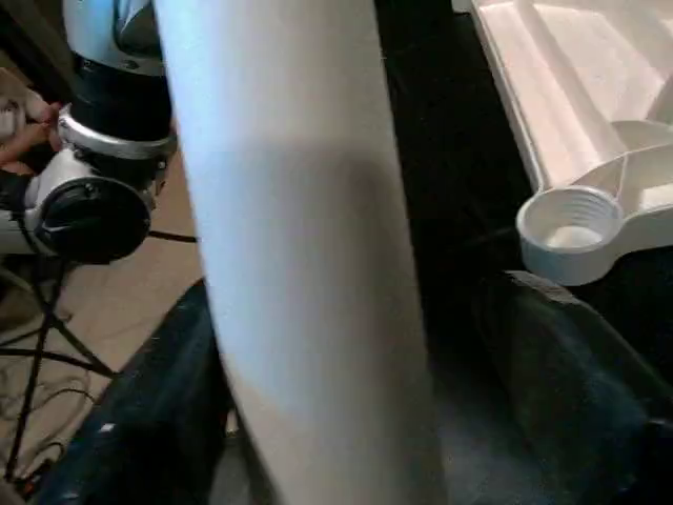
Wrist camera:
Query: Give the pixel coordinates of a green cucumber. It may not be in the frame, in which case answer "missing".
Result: missing
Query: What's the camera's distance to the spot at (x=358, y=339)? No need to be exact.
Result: In camera coordinates, the spot at (x=358, y=339) has a depth of 3 inches.
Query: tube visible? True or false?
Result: True
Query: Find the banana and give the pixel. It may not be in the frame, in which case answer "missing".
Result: missing
